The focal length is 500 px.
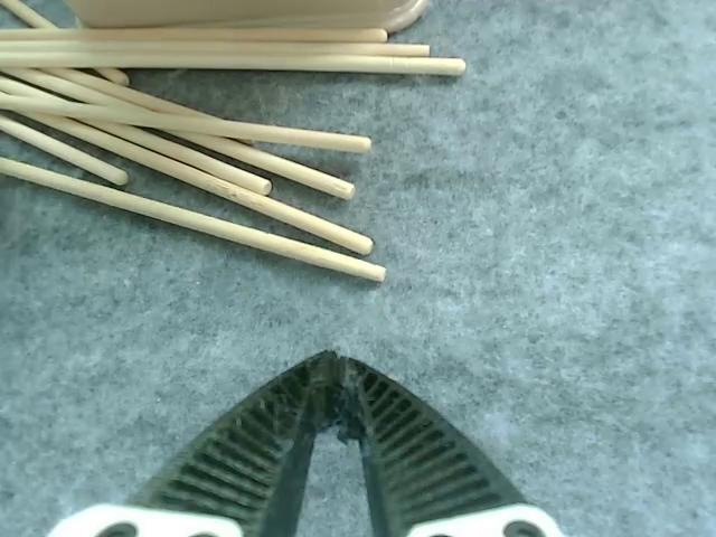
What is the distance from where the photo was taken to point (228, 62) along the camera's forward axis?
0.19m

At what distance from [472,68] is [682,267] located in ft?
0.31

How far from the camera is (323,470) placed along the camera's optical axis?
0.466 feet

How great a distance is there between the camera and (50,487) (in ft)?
0.49

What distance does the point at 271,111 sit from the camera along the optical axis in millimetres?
185

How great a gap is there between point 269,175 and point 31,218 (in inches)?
3.47

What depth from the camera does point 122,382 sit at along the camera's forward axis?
0.16 m

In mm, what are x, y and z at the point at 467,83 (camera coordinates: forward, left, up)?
(178, -34, 65)

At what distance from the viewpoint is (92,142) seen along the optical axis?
0.18 meters

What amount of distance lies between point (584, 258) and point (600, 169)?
3.1cm

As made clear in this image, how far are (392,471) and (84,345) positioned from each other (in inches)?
4.80

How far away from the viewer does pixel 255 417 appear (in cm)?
10.3

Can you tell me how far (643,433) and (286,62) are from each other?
166 mm

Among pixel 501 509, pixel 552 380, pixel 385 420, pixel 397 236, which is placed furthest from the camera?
pixel 397 236

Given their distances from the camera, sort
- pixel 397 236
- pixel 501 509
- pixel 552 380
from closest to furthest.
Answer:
1. pixel 501 509
2. pixel 552 380
3. pixel 397 236

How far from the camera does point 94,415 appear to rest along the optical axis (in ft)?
0.51

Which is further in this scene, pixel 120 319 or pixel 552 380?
pixel 120 319

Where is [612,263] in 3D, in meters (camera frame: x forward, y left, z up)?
(0.152, -0.072, 0.002)

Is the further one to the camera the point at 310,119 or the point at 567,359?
the point at 310,119

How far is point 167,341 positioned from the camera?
0.528ft

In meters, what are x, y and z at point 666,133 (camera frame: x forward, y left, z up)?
(0.163, -0.095, 0.044)

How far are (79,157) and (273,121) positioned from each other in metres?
0.07

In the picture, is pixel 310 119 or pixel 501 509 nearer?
pixel 501 509
